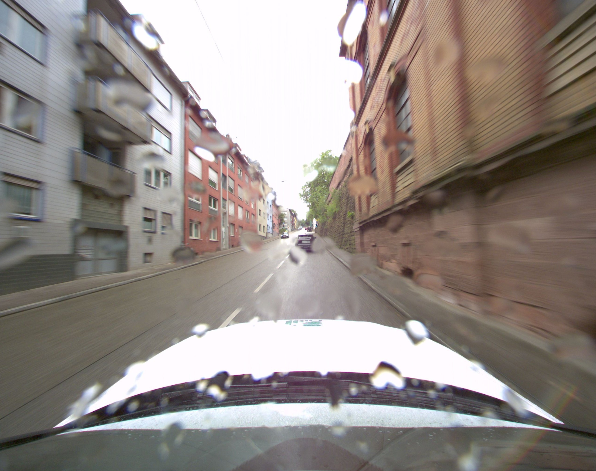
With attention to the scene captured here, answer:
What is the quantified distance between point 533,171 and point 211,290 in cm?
723

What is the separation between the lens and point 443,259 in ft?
15.4

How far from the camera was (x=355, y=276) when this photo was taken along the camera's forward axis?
28.1 feet

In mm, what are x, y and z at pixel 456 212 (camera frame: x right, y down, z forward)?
(2980, -424, 4219)

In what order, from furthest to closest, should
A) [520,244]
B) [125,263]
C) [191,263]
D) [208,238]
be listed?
1. [208,238]
2. [191,263]
3. [125,263]
4. [520,244]

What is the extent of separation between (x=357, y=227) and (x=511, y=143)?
937 cm

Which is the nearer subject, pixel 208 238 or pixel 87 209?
pixel 87 209

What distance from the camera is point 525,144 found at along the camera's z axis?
9.11 ft

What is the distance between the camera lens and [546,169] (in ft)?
9.24

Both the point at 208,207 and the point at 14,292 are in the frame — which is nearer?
the point at 14,292

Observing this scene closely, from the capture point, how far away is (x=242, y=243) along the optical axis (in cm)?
3101

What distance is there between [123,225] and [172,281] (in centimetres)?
511

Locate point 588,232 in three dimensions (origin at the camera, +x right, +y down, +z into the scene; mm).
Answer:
(3181, -32, 2438)

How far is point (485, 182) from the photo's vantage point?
3710 millimetres

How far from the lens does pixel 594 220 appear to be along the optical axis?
7.81ft

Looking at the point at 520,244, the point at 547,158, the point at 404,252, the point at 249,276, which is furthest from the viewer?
the point at 249,276

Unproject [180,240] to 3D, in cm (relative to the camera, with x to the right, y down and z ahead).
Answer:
(-833, 33, 1604)

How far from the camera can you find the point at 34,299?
6.37 metres

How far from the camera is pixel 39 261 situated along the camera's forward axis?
7640 mm

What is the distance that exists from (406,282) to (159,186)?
15.0 m

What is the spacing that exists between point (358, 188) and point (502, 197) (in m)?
8.95

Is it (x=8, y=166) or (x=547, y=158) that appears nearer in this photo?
(x=547, y=158)

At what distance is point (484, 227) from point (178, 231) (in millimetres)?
16642
